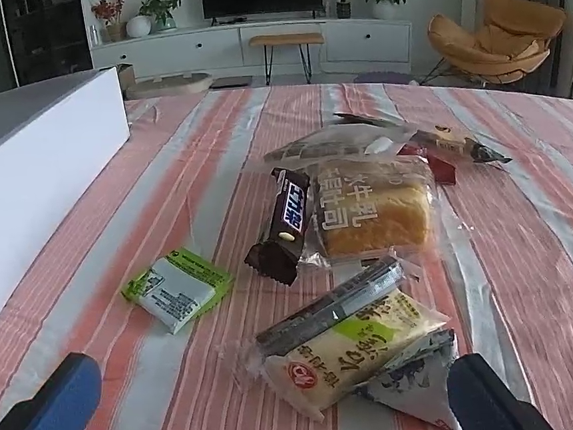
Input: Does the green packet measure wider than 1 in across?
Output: yes
